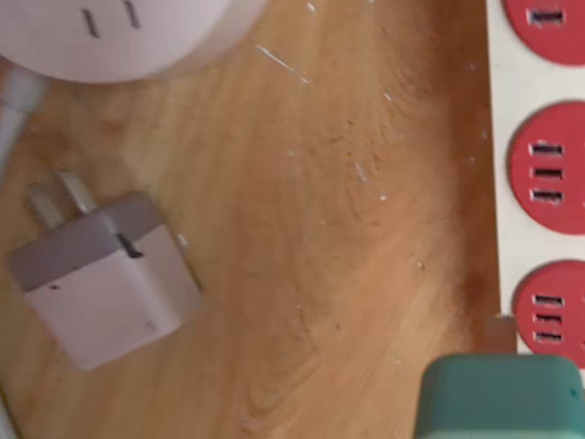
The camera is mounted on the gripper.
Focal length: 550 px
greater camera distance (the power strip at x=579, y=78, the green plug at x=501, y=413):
The power strip
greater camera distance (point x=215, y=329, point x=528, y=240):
Point x=215, y=329
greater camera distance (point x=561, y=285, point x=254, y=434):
Point x=254, y=434
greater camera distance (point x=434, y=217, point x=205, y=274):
Point x=205, y=274
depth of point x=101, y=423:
26.8cm
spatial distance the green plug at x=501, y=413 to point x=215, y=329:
17.7cm
